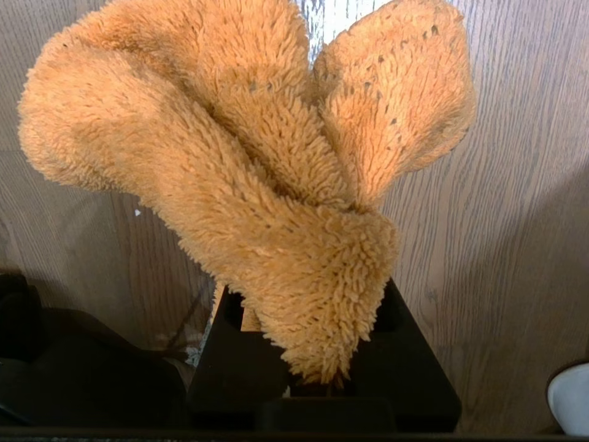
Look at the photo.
Say the depth of the spot at pixel 39,219. Answer: 0.455 m
Does the spot at pixel 481,36 appear closer to the camera than the spot at pixel 525,252 in this picture? Answer: Yes
Which object lies further away from the lens, the spot at pixel 562,54 or the spot at pixel 58,320? Answer: The spot at pixel 58,320
Depth to the spot at pixel 477,135, please. Answer: 0.432 m
camera to the spot at pixel 117,304 distance pls Answer: 0.508 m
